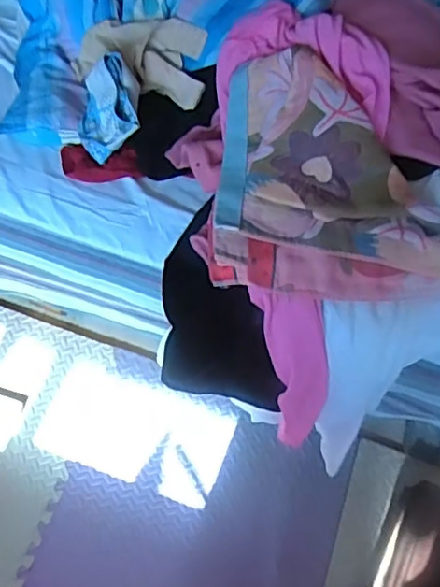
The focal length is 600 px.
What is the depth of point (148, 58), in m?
1.03
